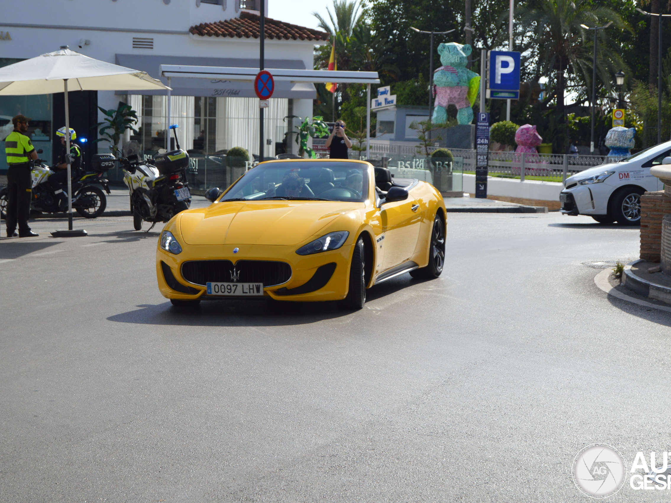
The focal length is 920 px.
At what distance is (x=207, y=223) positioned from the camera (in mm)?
8159

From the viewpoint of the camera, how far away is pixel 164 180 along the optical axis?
14.6 metres

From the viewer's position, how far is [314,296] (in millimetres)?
7730

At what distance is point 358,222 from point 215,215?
134 cm

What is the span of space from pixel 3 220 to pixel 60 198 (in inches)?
46.7

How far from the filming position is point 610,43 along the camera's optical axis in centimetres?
6221

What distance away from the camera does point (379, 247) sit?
338 inches

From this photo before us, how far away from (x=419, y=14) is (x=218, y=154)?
53757 mm

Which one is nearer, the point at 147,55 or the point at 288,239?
the point at 288,239

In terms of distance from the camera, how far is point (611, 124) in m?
56.8

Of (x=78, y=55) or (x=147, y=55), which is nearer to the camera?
(x=78, y=55)

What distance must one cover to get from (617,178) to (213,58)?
16887 mm

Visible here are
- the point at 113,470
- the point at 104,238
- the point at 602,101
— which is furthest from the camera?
the point at 602,101

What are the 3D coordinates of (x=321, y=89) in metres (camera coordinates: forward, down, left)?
(74.00, -13.00, 1.14)

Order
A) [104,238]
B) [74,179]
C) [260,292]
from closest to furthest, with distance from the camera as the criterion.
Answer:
[260,292] < [104,238] < [74,179]

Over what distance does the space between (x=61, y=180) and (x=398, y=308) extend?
36.0 ft

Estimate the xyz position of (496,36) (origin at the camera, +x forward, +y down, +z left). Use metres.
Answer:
(67.62, -15.81, -11.86)

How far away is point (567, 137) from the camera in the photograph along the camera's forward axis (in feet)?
198

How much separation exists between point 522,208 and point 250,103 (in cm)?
1071

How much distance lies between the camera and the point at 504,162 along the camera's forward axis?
31.4 m

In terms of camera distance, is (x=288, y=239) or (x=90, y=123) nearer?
(x=288, y=239)

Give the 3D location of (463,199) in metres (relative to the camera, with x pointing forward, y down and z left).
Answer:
(25.17, -1.44, -3.49)

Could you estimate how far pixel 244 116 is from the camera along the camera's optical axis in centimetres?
2966
